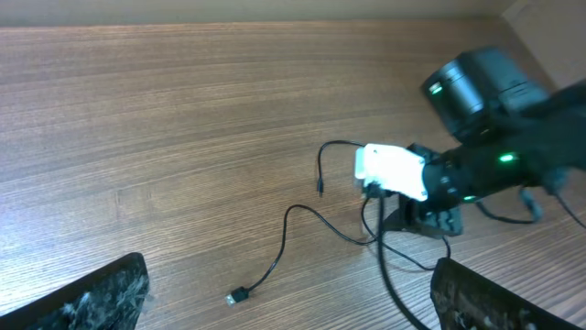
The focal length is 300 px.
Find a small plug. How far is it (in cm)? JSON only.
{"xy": [239, 294], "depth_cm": 34.9}
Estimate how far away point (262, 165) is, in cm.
43.5
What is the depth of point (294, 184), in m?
0.435
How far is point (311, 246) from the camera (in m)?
0.403
